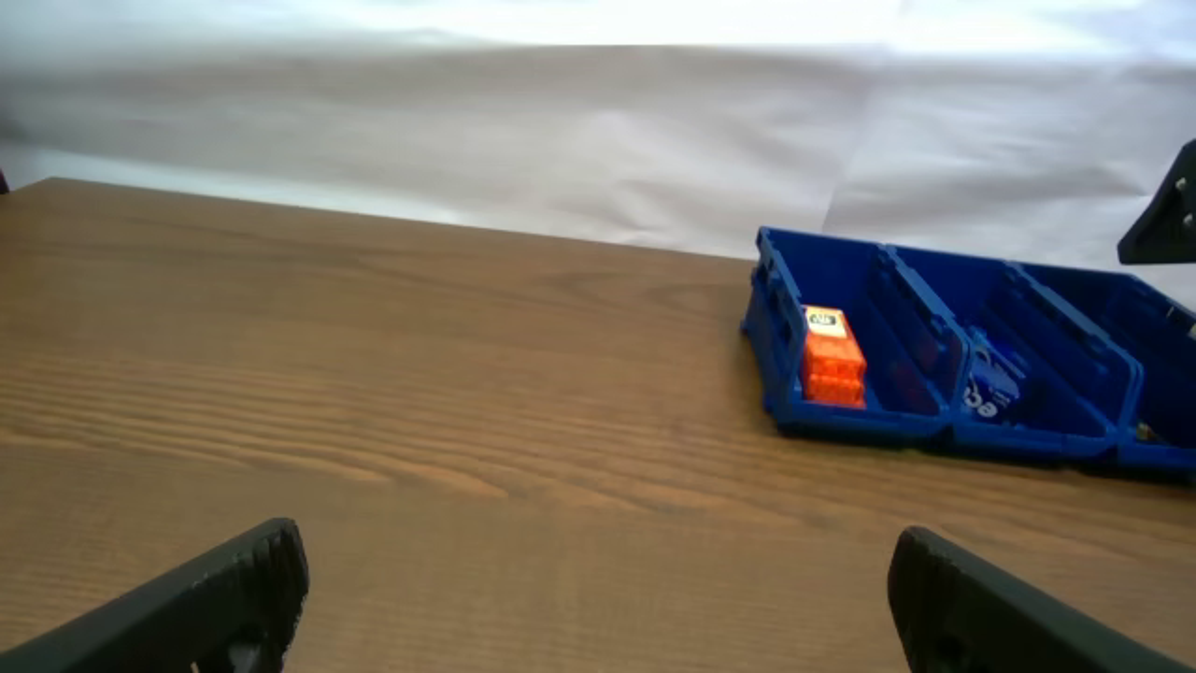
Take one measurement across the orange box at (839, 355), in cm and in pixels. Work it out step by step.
Actual size: about 3.8 cm
Opposite edges: (804, 354), (864, 357)
Apparent size = sqrt((864 - 804)^2 + (357 - 354)^2) = 60 px
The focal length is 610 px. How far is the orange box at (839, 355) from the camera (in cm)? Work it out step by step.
Distance from the camera = focal length * actual size / apparent size = 610 * 3.8 / 60 = 38.6 cm
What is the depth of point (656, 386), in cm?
42.2
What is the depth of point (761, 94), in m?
0.537
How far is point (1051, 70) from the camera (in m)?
0.514
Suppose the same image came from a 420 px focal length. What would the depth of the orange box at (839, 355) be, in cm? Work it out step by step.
Distance from the camera = focal length * actual size / apparent size = 420 * 3.8 / 60 = 26.6 cm
